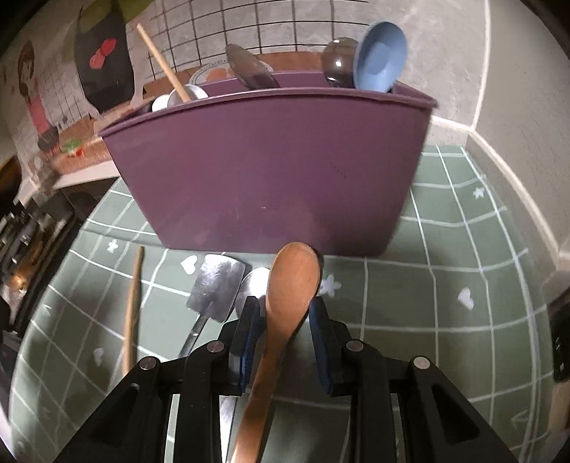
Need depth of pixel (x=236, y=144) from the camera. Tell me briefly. Pixel (x=236, y=144) sits about 0.095 meters away.
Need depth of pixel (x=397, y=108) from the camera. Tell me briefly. Pixel (x=397, y=108) sits about 0.074 meters away.
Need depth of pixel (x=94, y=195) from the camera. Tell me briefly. Pixel (x=94, y=195) sits about 0.249 meters away.
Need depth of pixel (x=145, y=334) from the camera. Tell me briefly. Pixel (x=145, y=334) sits about 0.119 meters away.
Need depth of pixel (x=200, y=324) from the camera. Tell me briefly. Pixel (x=200, y=324) sits about 0.124 meters away.
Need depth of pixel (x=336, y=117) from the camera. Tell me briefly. Pixel (x=336, y=117) sits about 0.081 meters away.
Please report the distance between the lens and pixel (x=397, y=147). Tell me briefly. Around 0.086 meters.
